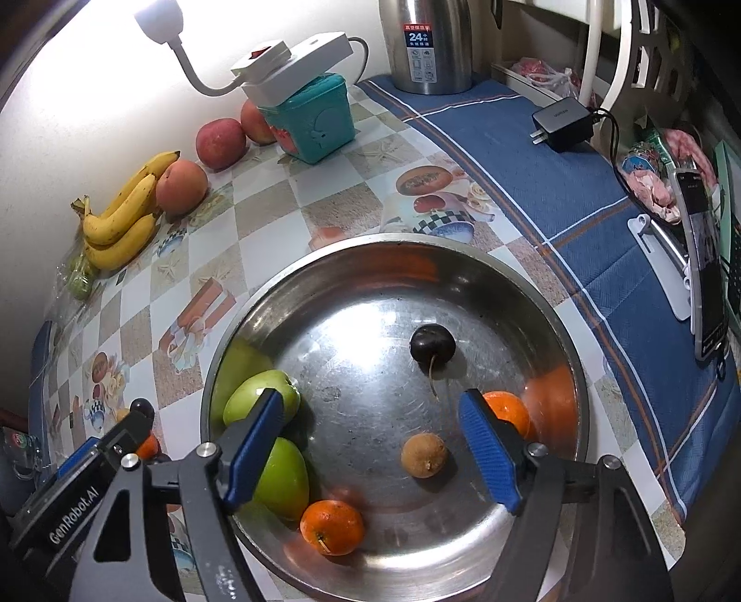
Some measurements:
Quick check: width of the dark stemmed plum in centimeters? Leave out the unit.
2.6

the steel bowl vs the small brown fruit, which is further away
steel bowl

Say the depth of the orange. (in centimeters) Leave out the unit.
12.5

